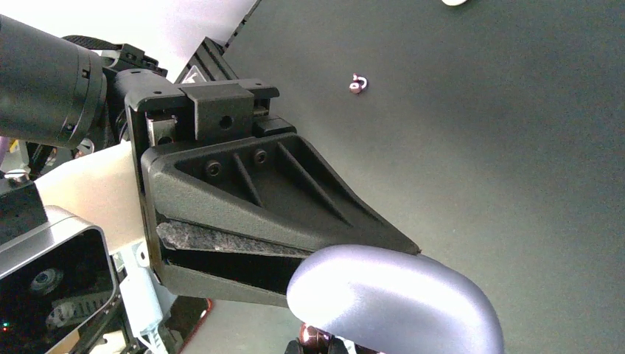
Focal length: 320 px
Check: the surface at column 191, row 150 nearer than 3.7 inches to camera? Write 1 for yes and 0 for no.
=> 0
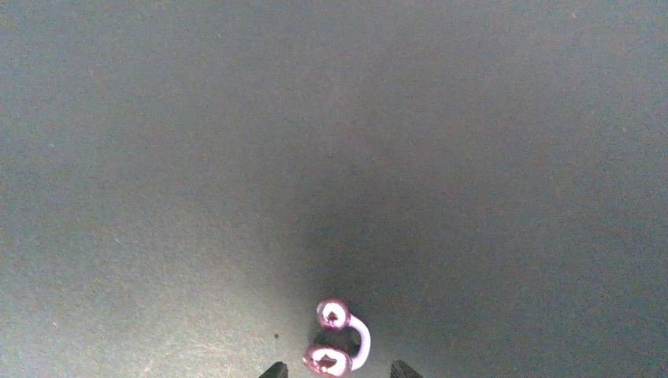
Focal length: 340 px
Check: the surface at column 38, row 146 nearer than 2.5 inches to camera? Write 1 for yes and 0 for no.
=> 0
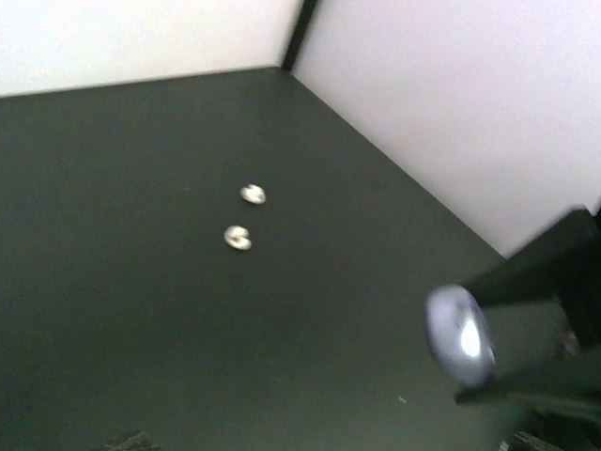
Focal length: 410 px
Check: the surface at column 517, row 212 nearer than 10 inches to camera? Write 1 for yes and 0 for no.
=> 0
